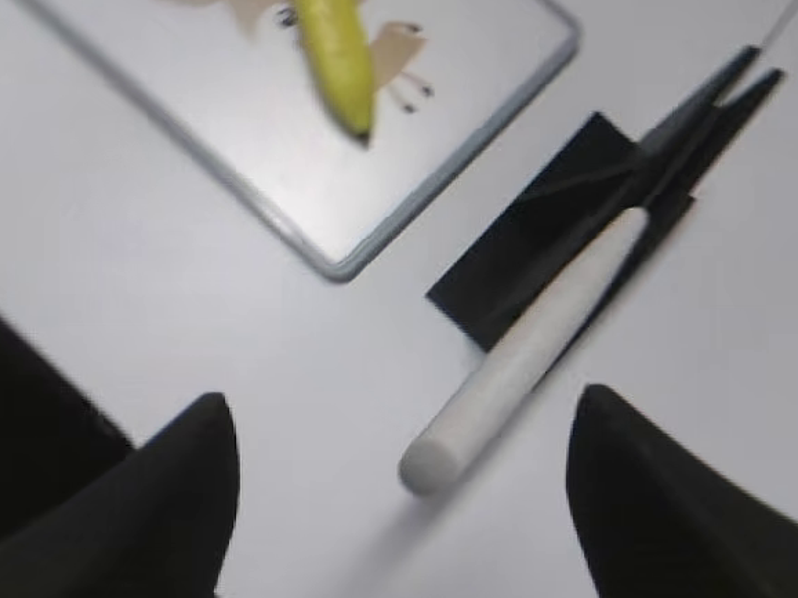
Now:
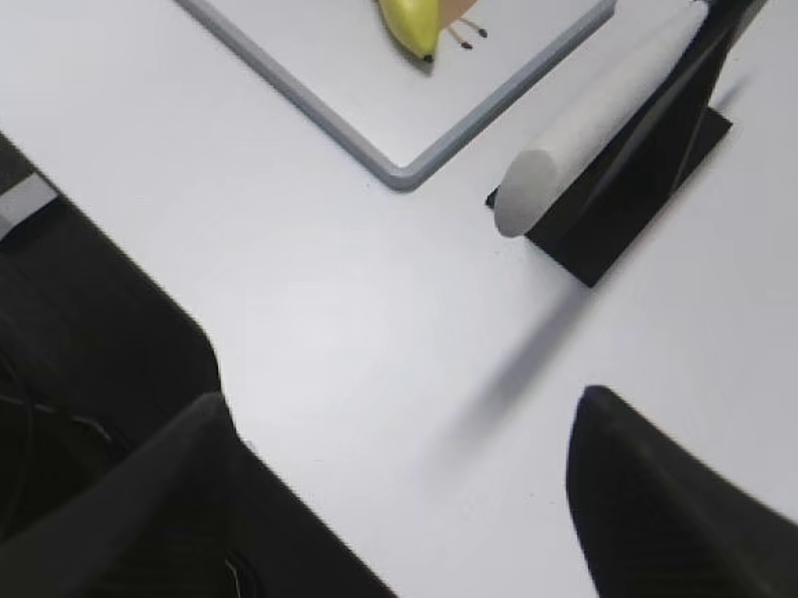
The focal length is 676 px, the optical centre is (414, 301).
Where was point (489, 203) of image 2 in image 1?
[424, 300]
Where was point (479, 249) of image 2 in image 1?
[412, 351]
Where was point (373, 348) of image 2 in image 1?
[300, 465]
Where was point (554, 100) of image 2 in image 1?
[501, 170]
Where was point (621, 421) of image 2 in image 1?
on the gripper
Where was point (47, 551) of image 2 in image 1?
on the gripper
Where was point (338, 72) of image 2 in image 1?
[267, 145]
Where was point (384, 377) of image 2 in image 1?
[310, 495]
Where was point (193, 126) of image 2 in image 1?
[109, 215]
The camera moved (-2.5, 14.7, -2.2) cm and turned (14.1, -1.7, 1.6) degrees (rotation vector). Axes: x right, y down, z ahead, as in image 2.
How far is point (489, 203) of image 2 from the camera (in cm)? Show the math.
Match in image 1: (424, 300)
Lens distortion: small
Without the rotation = (424, 300) rotated by (-14.1, 1.7, -1.6) degrees = (447, 469)
Disparity in y = 469 - 203 = 266 px
Pixels from centre = 469 - 301 = 168 px
Depth = (focal length * move down - pixels from centre * move ahead) / disparity = (676 * 14.7 - 168 * (-2.2)) / 266 = (9937.2 - (-369.6)) / 266 = 10306.8 / 266 = 38.7 cm
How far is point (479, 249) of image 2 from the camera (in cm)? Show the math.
Match in image 1: (412, 351)
Lens distortion: small
Without the rotation = (412, 351) rotated by (-14.1, 1.7, -1.6) degrees = (436, 525)
Disparity in y = 525 - 249 = 276 px
Pixels from centre = 525 - 301 = 224 px
Depth = (focal length * move down - pixels from centre * move ahead) / disparity = (676 * 14.7 - 224 * (-2.2)) / 276 = (9937.2 - (-492.8)) / 276 = 10430 / 276 = 37.8 cm
